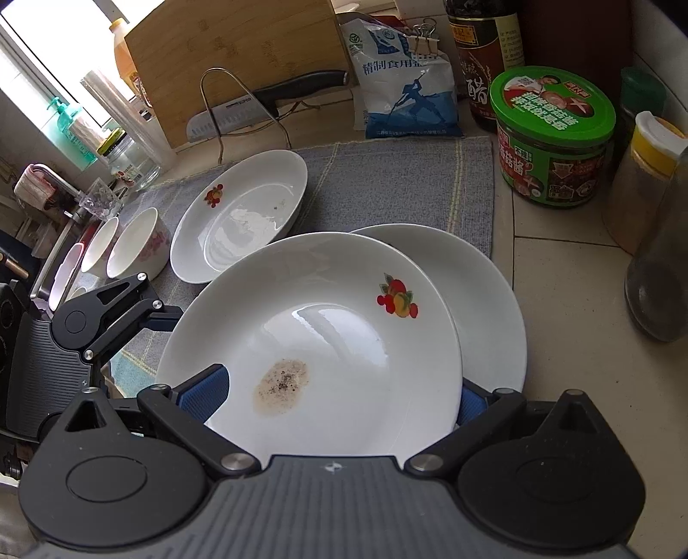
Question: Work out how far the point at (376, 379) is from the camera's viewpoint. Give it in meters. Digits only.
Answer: 0.139

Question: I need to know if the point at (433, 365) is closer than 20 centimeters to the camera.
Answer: yes

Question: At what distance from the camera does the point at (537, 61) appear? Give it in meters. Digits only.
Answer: 0.180

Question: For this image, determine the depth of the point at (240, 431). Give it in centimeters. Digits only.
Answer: 15.0

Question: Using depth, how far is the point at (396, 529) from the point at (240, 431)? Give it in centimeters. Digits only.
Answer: 13.0

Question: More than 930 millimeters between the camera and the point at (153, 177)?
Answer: no

